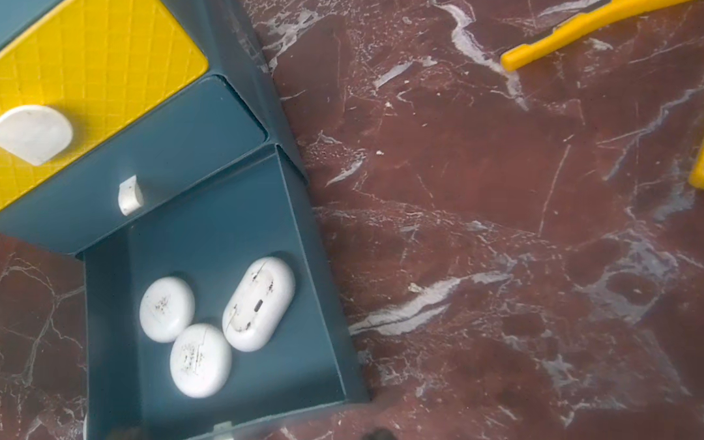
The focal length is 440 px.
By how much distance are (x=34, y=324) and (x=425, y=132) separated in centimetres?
41.2

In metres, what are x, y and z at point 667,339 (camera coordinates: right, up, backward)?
(0.156, -0.056, -0.276)

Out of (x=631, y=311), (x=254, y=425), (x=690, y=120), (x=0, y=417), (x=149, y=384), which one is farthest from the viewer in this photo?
(x=0, y=417)

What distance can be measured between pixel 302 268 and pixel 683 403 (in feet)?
0.702

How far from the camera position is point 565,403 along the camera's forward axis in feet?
0.907

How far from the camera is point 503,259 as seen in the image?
1.013 feet

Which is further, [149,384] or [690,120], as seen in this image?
[149,384]

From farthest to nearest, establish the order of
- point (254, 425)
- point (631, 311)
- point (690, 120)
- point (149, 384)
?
1. point (149, 384)
2. point (690, 120)
3. point (631, 311)
4. point (254, 425)

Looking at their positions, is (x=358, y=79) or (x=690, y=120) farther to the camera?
(x=358, y=79)

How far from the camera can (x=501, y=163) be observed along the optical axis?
0.329 meters

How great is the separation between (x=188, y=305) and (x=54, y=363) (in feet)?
0.559

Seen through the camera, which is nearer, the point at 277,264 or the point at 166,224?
the point at 277,264

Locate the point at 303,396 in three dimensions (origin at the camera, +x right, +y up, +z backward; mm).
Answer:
(-36, -113, -308)

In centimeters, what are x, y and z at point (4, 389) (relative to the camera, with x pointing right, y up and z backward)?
(-34.6, -16.1, -37.9)

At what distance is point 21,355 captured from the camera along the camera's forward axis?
1.268ft

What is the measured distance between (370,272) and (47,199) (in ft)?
0.742

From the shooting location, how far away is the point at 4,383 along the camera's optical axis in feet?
1.249

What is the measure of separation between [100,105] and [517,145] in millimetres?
269

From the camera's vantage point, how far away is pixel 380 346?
0.309 metres

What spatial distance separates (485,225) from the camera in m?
0.318

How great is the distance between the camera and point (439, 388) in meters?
0.293

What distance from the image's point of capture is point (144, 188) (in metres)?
0.276

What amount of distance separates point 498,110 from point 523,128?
0.021 m
